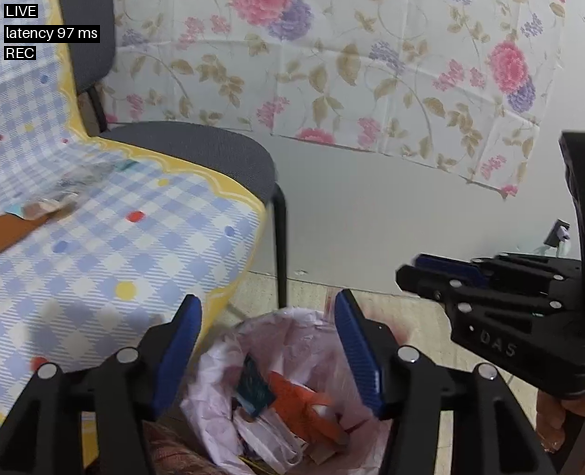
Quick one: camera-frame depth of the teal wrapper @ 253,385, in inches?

14.6

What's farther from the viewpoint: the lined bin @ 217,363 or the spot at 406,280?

lined bin @ 217,363

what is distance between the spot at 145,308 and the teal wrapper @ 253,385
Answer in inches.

10.3

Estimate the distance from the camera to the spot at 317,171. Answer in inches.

23.1

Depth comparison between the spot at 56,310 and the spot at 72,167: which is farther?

spot at 72,167

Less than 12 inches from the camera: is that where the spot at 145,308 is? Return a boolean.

True

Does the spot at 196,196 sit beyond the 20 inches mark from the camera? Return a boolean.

False

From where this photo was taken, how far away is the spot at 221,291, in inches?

9.1

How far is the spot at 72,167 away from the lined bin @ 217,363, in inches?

12.4

